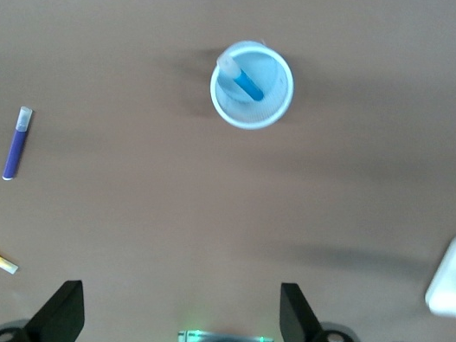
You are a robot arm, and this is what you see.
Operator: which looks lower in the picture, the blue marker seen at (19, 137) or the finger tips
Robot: the finger tips
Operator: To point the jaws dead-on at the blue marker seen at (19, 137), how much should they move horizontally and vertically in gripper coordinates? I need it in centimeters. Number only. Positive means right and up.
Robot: [-27.0, 6.8]
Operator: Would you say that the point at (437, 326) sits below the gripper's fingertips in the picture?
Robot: yes
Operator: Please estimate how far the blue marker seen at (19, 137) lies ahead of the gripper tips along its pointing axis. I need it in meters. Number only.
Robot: 0.352
